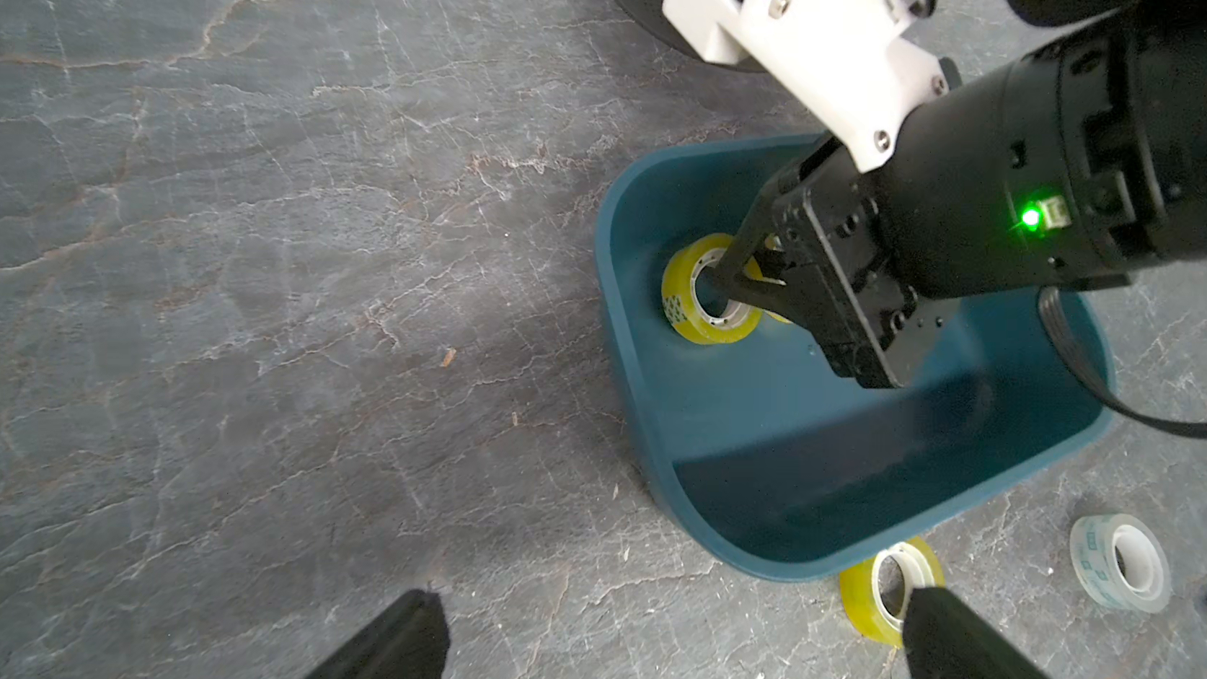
the tape roll at <1115, 550> width estimate - 0.050 metres
camera depth of the tape roll at <1115, 550> - 0.279 metres
